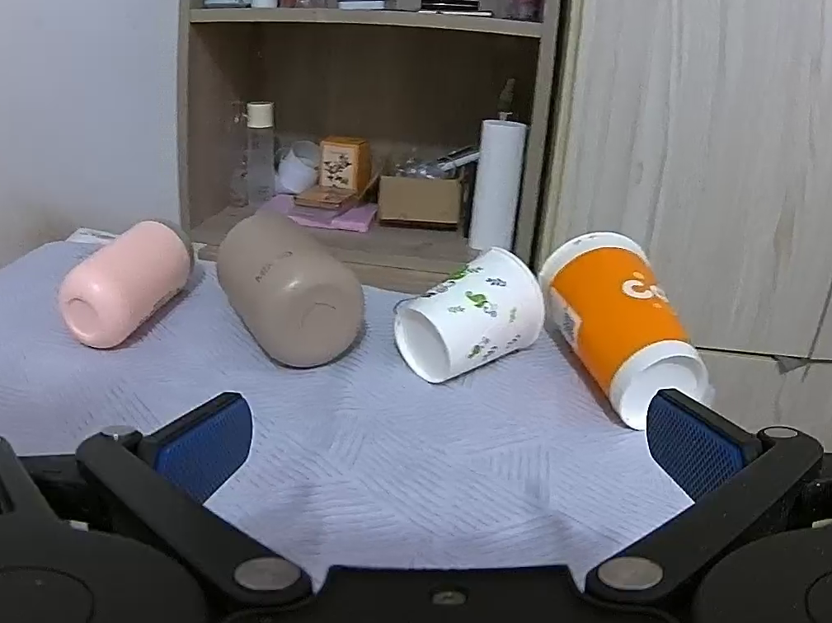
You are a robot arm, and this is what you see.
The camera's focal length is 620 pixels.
### In relation to the taupe cup, is the pink tumbler right or left in the image?
left

### Is the taupe cup less wide than 40 millimeters?
no

